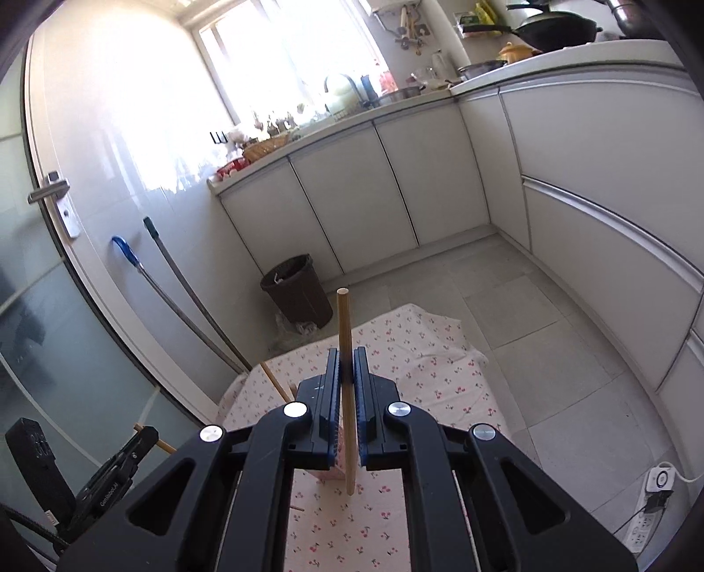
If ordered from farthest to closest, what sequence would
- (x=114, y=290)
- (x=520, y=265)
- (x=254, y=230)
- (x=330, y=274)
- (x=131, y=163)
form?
1. (x=330, y=274)
2. (x=254, y=230)
3. (x=520, y=265)
4. (x=131, y=163)
5. (x=114, y=290)

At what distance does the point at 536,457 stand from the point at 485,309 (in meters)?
0.579

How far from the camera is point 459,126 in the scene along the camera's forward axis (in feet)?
3.185

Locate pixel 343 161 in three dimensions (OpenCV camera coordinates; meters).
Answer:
(-0.017, -0.560, 1.086)

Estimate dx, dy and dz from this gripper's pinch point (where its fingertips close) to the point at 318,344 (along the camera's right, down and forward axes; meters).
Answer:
(-0.076, 0.103, 0.564)

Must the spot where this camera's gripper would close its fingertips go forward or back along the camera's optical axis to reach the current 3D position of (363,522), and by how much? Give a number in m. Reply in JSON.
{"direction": "forward", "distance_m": 0.161}

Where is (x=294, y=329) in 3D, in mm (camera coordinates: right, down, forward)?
(-238, 173, 1194)

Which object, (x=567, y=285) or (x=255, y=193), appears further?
(x=255, y=193)

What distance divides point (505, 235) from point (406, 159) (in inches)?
23.98

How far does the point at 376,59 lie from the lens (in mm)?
1227

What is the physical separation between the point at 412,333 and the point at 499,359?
1.163 feet

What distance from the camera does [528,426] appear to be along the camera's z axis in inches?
19.76

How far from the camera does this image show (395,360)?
1.785ft

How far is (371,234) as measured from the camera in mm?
1268

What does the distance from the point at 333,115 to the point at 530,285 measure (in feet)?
4.447

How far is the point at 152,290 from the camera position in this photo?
25.75 inches

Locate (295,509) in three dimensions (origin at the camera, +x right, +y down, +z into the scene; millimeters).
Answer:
(-87, 365, 338)

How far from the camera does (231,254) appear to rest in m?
1.166

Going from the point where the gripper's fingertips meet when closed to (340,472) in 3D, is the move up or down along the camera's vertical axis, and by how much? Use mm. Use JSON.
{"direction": "down", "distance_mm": 240}

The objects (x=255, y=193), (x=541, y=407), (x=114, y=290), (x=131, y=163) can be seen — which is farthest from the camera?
(x=255, y=193)

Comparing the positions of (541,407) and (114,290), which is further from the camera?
(541,407)

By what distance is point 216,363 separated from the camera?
0.836 metres

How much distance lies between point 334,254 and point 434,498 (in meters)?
1.305

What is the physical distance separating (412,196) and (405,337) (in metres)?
0.805

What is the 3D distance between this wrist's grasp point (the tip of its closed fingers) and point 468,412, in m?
0.361

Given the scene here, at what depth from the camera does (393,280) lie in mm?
1326
